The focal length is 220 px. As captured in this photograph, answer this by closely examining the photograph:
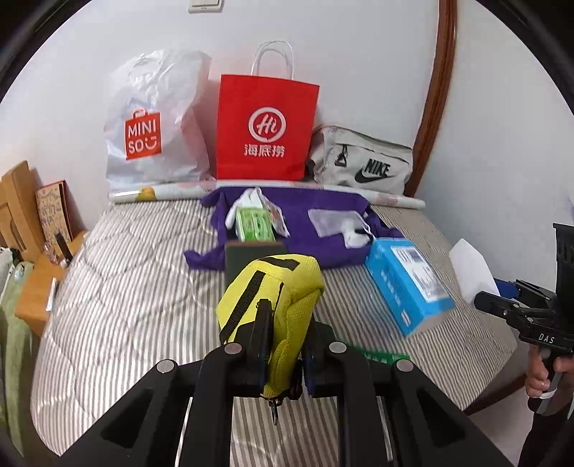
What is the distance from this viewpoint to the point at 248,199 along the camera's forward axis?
1.211 ft

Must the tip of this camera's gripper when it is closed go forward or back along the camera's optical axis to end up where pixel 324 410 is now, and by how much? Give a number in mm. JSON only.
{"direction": "forward", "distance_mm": 56}

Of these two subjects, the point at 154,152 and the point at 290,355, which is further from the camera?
the point at 154,152

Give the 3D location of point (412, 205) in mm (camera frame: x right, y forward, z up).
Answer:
(405, 601, 139)

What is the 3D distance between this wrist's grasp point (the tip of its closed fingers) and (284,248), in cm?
15.4

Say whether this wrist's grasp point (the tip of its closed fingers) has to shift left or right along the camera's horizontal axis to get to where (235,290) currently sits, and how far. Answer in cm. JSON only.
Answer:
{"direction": "left", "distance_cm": 2.9}

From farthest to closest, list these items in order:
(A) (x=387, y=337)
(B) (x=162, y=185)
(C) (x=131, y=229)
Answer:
(B) (x=162, y=185) → (C) (x=131, y=229) → (A) (x=387, y=337)

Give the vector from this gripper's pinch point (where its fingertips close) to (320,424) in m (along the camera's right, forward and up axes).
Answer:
(0.039, 0.042, -0.146)

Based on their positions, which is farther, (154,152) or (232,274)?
(154,152)

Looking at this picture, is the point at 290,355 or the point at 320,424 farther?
the point at 320,424

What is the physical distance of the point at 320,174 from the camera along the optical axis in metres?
0.570

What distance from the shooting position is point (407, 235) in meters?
0.491

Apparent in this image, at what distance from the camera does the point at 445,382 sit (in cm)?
21.1

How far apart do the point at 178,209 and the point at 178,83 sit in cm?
27.2

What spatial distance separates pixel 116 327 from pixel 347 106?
0.761 m

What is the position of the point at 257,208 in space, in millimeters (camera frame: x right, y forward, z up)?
(-42, 352, 67)

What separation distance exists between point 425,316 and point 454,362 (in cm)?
13.0

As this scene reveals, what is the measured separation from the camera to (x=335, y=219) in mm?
426

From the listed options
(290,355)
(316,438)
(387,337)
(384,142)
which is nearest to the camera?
(290,355)

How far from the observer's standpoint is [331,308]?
0.968 feet

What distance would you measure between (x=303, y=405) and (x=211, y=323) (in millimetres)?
144

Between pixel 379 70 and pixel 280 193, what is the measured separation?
0.544 meters

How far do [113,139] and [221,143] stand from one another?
0.848 ft

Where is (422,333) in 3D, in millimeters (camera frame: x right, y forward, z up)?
(214, 272, -129)

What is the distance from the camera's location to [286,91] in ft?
1.311

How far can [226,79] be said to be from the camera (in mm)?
352

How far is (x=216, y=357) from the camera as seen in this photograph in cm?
7.0
